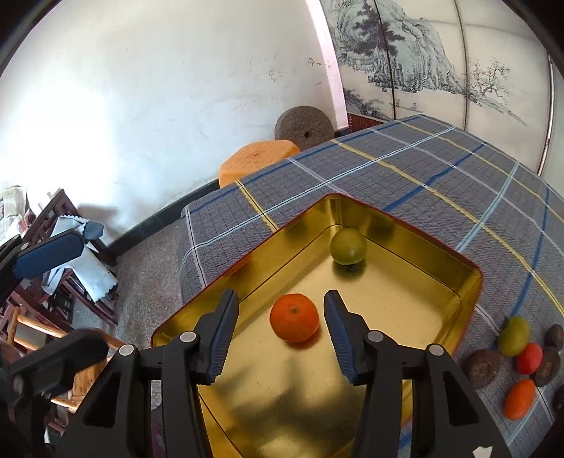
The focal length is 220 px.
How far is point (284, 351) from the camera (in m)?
0.17
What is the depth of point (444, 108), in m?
0.71
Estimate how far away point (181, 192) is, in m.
1.50
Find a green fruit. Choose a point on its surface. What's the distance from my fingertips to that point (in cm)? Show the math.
Where the fingertips would meet: pixel (282, 299), depth ≈ 12.9 cm
Green fruit: pixel (348, 246), depth ≈ 19.4 cm
Forward = object depth - fingertip depth = 19.4 - 12.9 = 6.5 cm
Right of the fingertips ≈ 6.2 cm
Down from the fingertips ≈ -3.0 cm
Straight-line distance = √(forward² + right² + down²) = √(6.5² + 6.2² + (-3.0)²) = 9.5 cm
